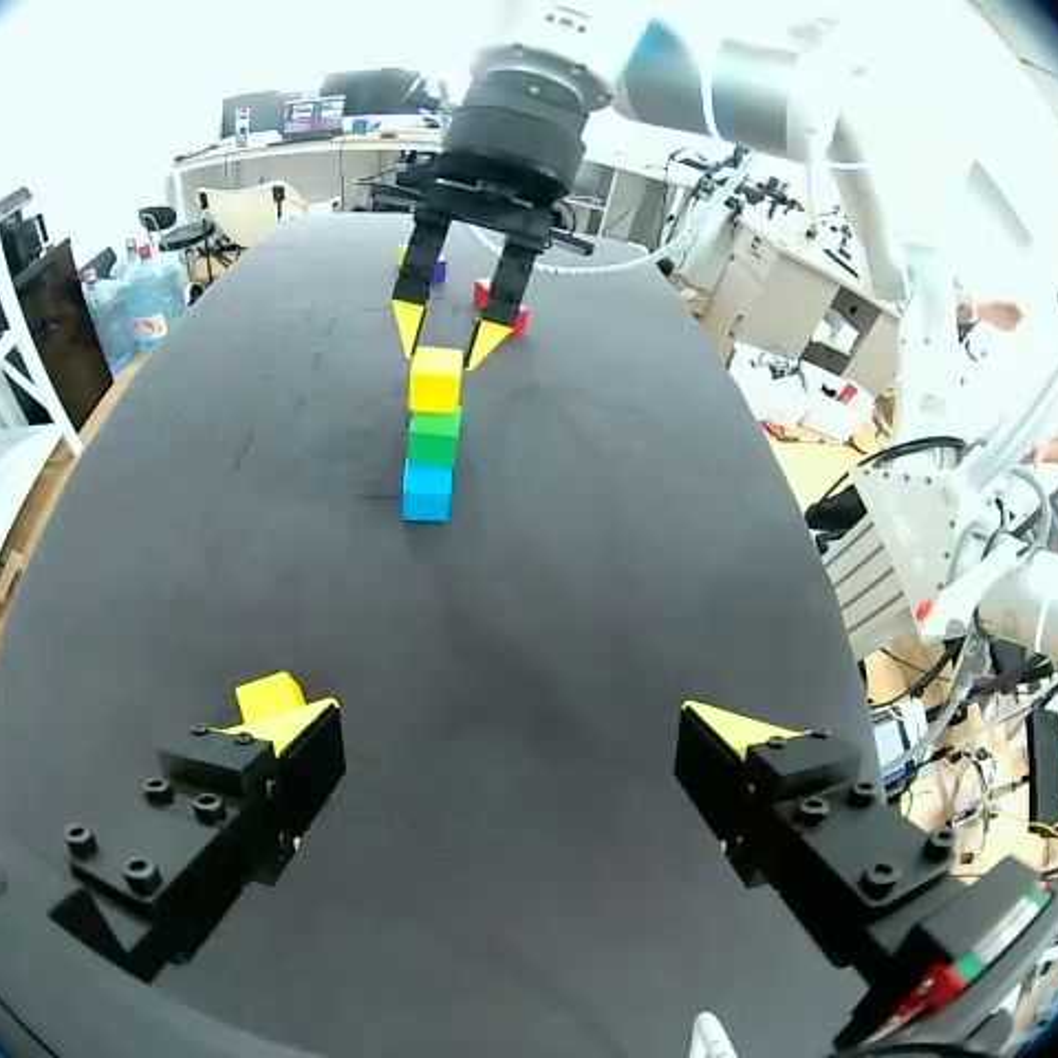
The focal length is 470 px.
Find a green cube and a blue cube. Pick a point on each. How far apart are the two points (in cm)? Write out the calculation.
Green cube: at (435, 435), depth: about 27.7 cm
Blue cube: at (426, 483), depth: about 28.9 cm
Gap in the image plane: about 2.9 cm
Depth gap = 28.9 - 27.7 = 1.2 cm
Distance = sqrt(gap in the image plane^2 + depth gap^2) = sqrt(2.9^2 + 1.2^2) = 3.1 cm
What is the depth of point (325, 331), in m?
0.424
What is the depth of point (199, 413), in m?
0.335
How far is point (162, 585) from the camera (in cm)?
24.6
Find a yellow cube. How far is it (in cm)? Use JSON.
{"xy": [435, 373], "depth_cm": 26.4}
